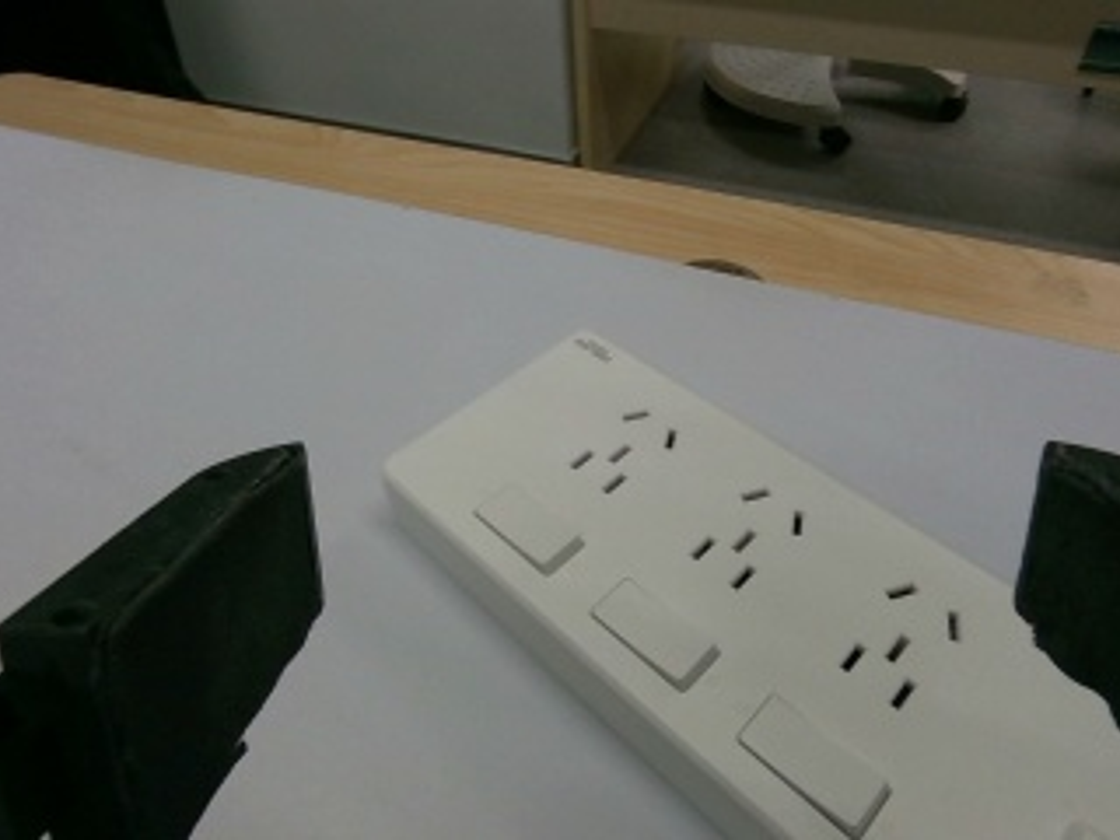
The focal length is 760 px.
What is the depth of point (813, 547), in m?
0.19
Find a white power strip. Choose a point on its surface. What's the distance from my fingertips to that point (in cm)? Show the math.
Where the fingertips would meet: pixel (660, 463), depth ≈ 11.2 cm
White power strip: pixel (799, 656), depth ≈ 17.3 cm
Forward = object depth − fingertip depth = 17.3 − 11.2 = 6.1 cm
Right of the fingertips ≈ 3.7 cm
Down from the fingertips ≈ 4.8 cm
Total distance = √(forward² + right² + down²) = √(6.1² + 3.7² + 4.8²) = 8.6 cm
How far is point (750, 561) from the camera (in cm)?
19.1
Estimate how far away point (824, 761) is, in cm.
15.6
